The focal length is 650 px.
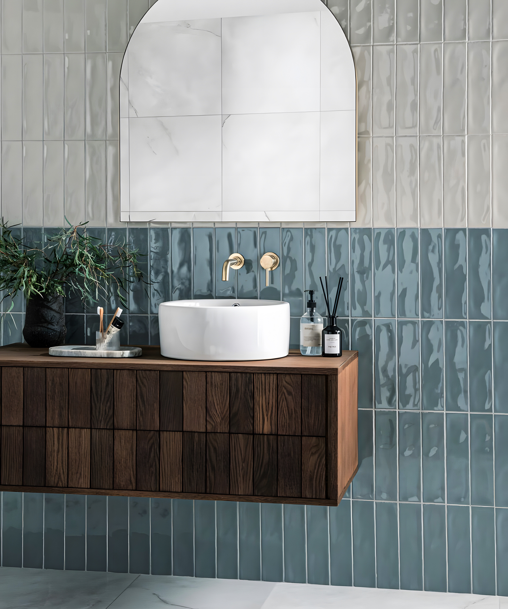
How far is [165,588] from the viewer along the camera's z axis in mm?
2270

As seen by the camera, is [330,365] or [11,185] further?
[11,185]

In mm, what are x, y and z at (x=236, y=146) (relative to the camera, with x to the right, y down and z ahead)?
(-62, -552, 2260)

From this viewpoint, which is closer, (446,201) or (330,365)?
(330,365)

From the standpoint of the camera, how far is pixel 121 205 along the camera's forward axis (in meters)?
2.35

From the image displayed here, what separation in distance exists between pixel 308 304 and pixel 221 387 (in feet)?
1.49

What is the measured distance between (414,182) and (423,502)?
3.60ft

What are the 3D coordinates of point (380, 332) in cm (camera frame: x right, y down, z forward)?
(44, 10, 223)

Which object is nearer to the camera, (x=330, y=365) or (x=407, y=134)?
(x=330, y=365)

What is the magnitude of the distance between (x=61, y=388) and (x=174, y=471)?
423 millimetres

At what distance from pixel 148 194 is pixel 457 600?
5.76ft

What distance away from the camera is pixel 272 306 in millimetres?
1948

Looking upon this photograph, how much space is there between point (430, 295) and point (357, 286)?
24 cm

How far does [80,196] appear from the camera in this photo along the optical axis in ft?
7.82

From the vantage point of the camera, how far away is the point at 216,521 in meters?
2.34

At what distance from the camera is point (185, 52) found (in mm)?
2283

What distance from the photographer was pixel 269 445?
1.85m

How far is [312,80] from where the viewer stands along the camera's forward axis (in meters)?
2.21

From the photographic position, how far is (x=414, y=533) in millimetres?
2227

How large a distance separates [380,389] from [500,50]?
1.19m

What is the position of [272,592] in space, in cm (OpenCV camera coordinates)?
(6, 100, 224)
